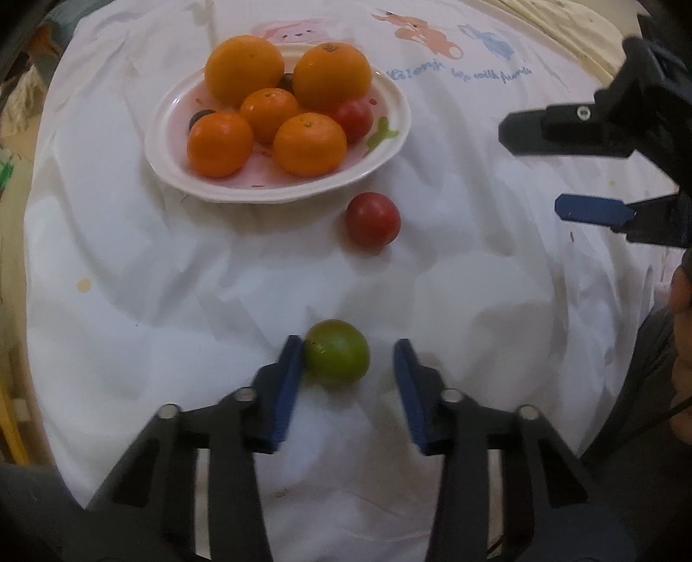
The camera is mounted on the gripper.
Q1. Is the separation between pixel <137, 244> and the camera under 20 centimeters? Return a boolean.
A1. true

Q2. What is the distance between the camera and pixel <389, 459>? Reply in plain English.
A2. From the viewpoint of this photo, pixel <389, 459> is 10.9 centimeters away.

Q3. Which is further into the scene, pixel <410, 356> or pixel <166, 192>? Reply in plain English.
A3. Of pixel <410, 356> and pixel <166, 192>, the one sitting further away is pixel <166, 192>.

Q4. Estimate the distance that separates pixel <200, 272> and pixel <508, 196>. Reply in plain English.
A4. The Euclidean distance from pixel <200, 272> to pixel <508, 196> measures 21.1 centimeters.

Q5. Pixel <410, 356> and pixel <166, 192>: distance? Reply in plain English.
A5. The distance from pixel <410, 356> to pixel <166, 192> is 16.8 centimeters.

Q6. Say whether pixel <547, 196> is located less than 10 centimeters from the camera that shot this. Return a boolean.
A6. false

